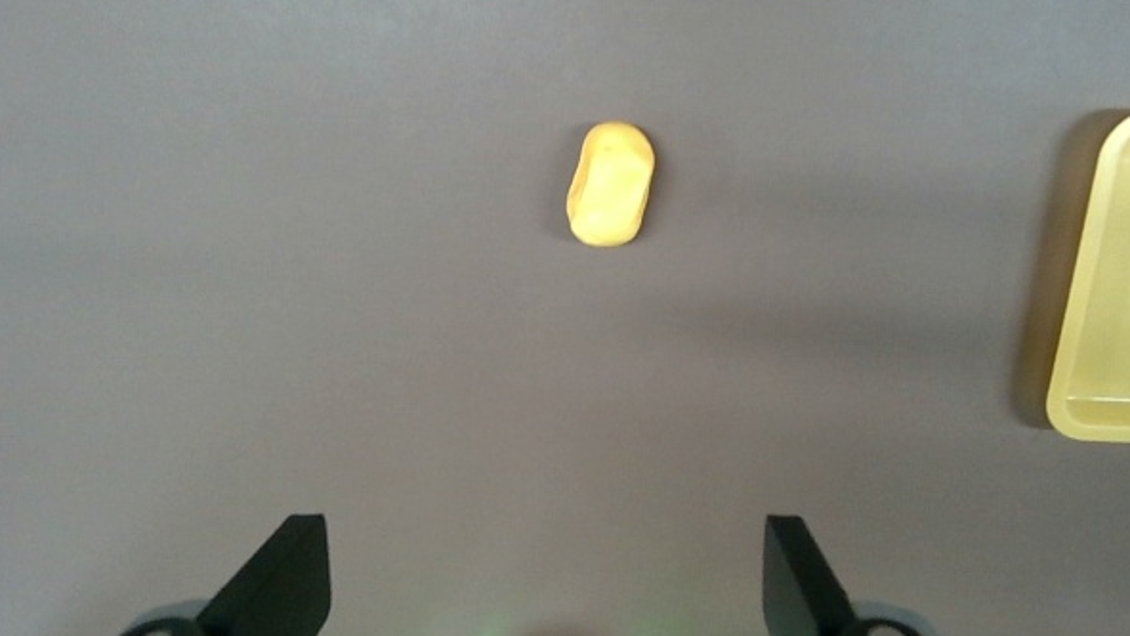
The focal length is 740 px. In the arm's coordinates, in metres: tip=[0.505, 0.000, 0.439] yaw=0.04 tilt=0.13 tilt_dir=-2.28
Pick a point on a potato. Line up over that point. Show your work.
Potato: pixel (611, 188)
Where the gripper would land: (629, 260)
Error right in the image ≈ -0.011 m
Error up in the image ≈ 0.061 m
Image right, in the arm's axes = (cos(yaw), sin(yaw)) = (cos(0.04), sin(0.04)) = (0.999, 0.040)
Image up, in the arm's axes = (-sin(yaw), cos(yaw)) = (-0.040, 0.999)
Move = error right × image right + error up × image up = -0.011 × (0.999, 0.040) + 0.061 × (-0.040, 0.999) = (-0.013, 0.060) m
New position = tip + move = (0.505, 0.000) + (-0.013, 0.060) = (0.492, 0.060) m
Distance to move = √((-0.013)² + 0.060²) = 0.061 m
Lined up before the move (within 0.02 m)? 0.061 ≥ 0.02, so no
